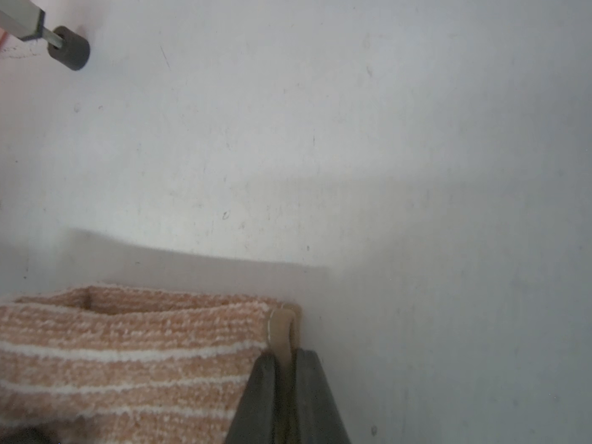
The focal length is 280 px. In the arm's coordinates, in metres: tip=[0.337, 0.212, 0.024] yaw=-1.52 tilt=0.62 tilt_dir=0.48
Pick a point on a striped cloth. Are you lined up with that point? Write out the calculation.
Striped cloth: pixel (113, 364)
Spot straight below the gripper: (256, 359)
Gap right in the image ≈ -0.044 m
Gap up in the image ≈ -0.002 m
Image right, in the arm's axes = (cos(yaw), sin(yaw)) = (cos(-1.52), sin(-1.52)) = (0.051, -0.999)
Image up, in the arm's axes = (-sin(yaw), cos(yaw)) = (0.999, 0.051)
Move = gap right * image right + gap up * image up = -0.044 * (0.051, -0.999) + (-0.002) * (0.999, 0.051) = (-0.004, 0.044) m
Target = tip + move = (0.337, 0.212) + (-0.004, 0.044) = (0.333, 0.256) m
Distance to move = sqrt((-0.004)^2 + 0.044^2) = 0.044 m
Lined up (within 0.02 m)? 0.044 >= 0.02, so no
